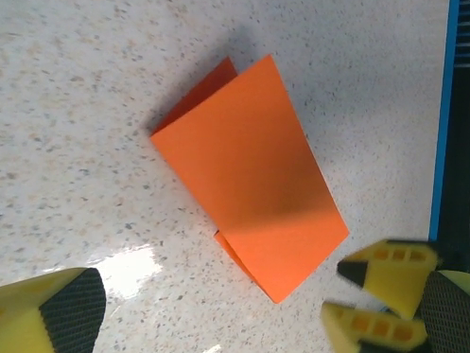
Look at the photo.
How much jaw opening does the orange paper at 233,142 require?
9.6 centimetres wide.
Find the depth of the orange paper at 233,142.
Approximately 25.2 centimetres.
